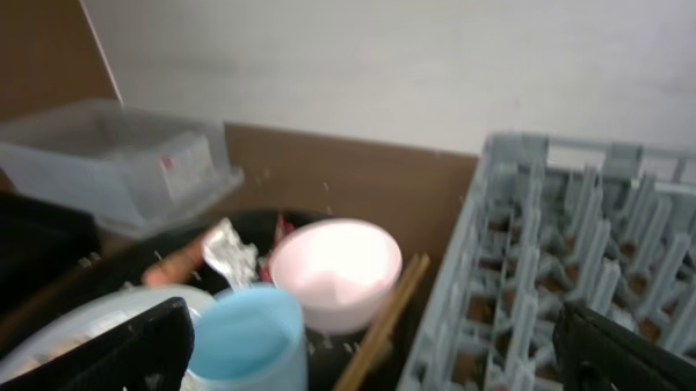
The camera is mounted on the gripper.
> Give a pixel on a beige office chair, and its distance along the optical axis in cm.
I don't see a beige office chair.
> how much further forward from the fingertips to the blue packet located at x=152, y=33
I don't see the blue packet anywhere in the frame.
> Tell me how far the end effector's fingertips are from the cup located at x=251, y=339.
21.5 centimeters in a straight line.
